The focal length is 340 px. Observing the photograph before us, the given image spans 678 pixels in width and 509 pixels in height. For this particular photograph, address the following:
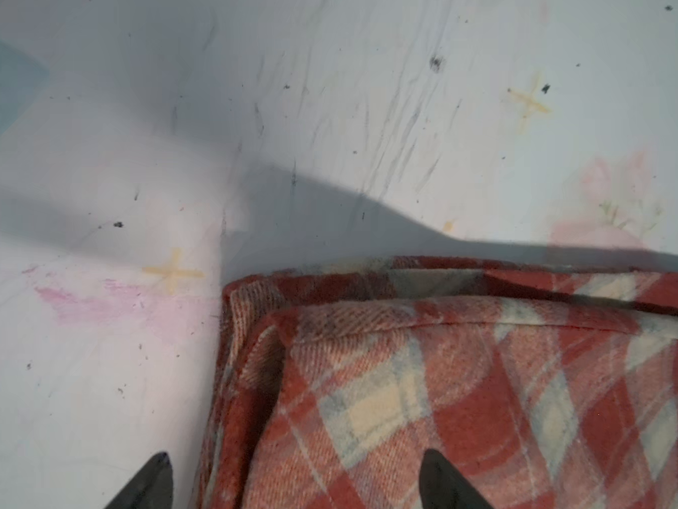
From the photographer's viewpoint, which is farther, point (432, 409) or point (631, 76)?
point (631, 76)

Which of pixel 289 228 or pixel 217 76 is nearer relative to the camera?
pixel 217 76

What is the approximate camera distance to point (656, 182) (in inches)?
10.07

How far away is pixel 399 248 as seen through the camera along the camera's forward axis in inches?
7.03

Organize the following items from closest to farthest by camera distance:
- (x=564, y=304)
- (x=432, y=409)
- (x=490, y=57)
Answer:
1. (x=432, y=409)
2. (x=490, y=57)
3. (x=564, y=304)

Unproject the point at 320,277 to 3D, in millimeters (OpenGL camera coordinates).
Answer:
(-10, -11, -158)

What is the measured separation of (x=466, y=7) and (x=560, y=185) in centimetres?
11.0

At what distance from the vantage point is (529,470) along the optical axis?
202 mm

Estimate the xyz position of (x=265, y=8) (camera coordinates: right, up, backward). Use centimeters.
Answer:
(-3.0, 9.1, -13.4)

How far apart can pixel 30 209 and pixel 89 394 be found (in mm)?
72

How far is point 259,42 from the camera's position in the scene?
13.5 cm

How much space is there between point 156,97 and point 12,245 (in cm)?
7.3

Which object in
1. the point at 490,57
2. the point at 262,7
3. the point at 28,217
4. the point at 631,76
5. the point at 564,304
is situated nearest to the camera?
the point at 28,217

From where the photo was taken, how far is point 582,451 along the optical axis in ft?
0.731

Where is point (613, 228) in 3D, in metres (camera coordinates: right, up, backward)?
(0.176, 0.015, -0.246)

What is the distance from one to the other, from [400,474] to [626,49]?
0.833 ft

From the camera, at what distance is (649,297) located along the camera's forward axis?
0.239 meters

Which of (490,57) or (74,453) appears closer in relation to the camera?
(74,453)

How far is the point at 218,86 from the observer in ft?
0.428

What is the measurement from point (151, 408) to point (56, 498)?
0.051 meters

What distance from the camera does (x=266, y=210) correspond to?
5.75 inches

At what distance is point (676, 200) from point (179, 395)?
0.341 metres

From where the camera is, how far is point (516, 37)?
18.8 centimetres
